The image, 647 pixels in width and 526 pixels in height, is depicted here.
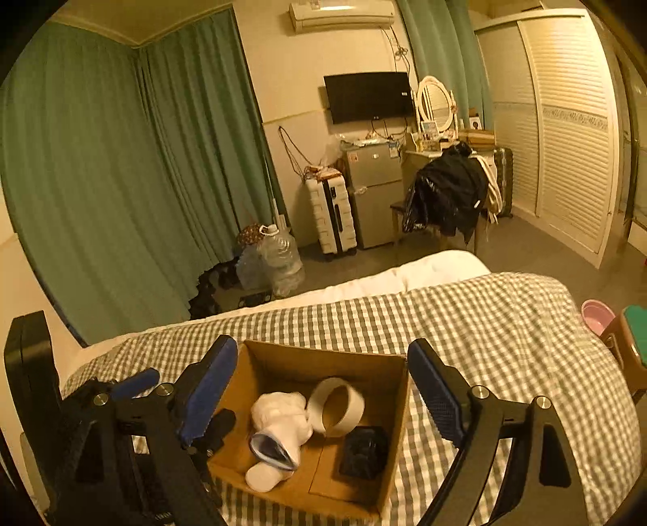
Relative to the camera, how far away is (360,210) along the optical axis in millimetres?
1757

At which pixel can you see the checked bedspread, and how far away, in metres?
(506,332), 0.331 metres

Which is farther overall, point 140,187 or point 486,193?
point 140,187

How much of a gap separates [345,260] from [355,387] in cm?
156.9

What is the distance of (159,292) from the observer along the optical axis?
132.7 centimetres

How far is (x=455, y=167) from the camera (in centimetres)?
96.3

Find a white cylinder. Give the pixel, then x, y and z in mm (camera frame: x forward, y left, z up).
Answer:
[263,478], at (178, 58, -202)

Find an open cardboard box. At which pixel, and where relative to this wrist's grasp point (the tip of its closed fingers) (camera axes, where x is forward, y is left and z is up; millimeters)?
[388, 364], offset (135, -74, -69)

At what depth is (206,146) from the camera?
5.675ft

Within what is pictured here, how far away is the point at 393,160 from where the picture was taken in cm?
163.5

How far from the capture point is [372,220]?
71.39 inches

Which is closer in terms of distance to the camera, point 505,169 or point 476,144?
point 476,144

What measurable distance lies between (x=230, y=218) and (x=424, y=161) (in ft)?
5.536

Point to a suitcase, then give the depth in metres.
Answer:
(332, 215), 1.713 metres

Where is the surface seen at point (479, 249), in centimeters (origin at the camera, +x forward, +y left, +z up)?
(150.5, -109.9, 15.7)

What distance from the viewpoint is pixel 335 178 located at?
1586 millimetres

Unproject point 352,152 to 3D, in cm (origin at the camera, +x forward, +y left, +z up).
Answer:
(155.9, -20.3, 81.0)

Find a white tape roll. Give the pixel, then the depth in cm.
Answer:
(336, 407), 31.6 cm

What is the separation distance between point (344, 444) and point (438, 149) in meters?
2.044

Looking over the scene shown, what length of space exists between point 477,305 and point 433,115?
6.641ft

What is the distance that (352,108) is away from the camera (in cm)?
165.4
